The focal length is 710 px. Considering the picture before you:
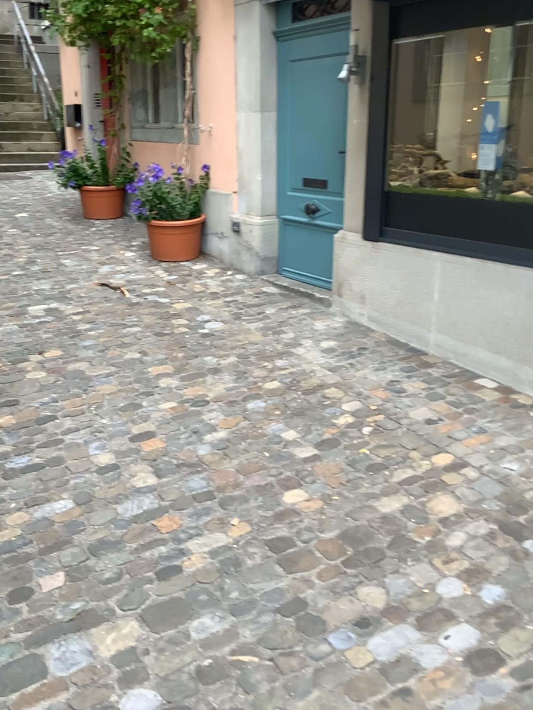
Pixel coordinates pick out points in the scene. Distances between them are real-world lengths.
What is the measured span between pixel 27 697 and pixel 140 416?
159cm

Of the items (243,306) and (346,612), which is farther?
(243,306)

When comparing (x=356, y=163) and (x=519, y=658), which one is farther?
(x=356, y=163)

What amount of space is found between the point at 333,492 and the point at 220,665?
3.09ft

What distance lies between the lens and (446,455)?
302 cm

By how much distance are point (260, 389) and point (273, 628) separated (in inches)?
64.3

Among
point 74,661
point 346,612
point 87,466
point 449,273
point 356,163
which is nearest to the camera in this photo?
point 74,661

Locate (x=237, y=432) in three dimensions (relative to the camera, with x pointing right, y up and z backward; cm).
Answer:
(-13, -35, -319)

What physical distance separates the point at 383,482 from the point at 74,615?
4.18ft

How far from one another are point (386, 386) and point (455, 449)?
26.2 inches

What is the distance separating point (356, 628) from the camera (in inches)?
82.8

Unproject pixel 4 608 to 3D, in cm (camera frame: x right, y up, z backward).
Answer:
(-79, -77, -215)

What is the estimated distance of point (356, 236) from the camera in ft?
14.8

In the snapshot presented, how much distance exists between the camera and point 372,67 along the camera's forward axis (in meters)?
4.16

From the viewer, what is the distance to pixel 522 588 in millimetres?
2277

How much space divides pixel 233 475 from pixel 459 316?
1724 mm

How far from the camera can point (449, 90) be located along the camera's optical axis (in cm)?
421

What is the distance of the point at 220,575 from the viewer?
7.58ft

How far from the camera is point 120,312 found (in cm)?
465

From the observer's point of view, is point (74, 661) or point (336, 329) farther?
point (336, 329)

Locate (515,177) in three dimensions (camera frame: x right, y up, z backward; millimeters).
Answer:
(1356, 969, -3835)

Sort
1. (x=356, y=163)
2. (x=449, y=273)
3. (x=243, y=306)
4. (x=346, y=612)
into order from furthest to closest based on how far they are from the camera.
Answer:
(x=243, y=306) → (x=356, y=163) → (x=449, y=273) → (x=346, y=612)

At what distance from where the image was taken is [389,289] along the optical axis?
4338 millimetres
